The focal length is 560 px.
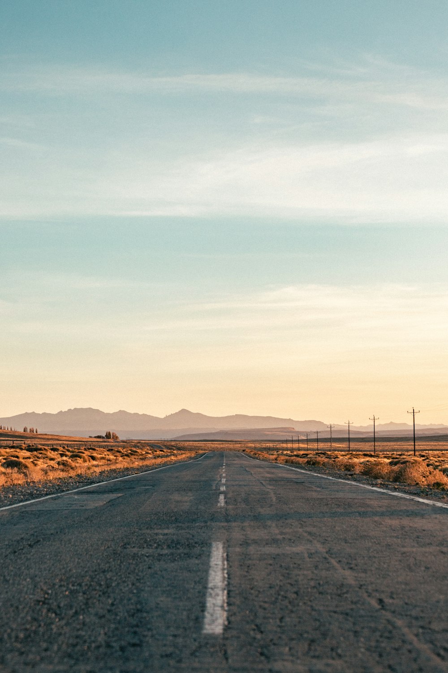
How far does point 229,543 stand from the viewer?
789 cm

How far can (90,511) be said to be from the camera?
11.6 m

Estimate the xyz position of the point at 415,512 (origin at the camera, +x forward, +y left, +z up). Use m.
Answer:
(10.62, -3.66, -3.35)

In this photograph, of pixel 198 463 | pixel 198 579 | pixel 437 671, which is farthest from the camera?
pixel 198 463

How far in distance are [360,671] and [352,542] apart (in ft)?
14.5

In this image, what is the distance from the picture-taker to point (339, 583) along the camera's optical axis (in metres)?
5.69

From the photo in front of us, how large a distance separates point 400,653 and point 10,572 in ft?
14.6

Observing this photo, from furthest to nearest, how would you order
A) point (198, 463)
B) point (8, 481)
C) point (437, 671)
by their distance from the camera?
point (198, 463)
point (8, 481)
point (437, 671)

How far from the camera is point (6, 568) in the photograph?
655 centimetres

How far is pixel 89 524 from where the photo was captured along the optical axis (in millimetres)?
9805

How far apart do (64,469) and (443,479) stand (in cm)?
2137

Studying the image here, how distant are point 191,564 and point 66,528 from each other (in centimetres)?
357

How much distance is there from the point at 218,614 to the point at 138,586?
51.2 inches

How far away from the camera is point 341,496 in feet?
46.0

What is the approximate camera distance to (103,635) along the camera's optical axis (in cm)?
429

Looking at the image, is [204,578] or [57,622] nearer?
[57,622]

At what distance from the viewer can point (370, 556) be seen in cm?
693

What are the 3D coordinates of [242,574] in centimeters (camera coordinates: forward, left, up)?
(610, -20, -260)

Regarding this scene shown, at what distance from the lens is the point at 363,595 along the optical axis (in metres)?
5.26

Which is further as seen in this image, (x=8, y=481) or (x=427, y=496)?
(x=8, y=481)

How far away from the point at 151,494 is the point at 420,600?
11162 mm

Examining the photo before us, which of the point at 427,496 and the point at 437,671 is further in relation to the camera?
the point at 427,496

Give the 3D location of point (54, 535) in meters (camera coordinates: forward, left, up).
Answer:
(8.75, 2.65, -3.11)
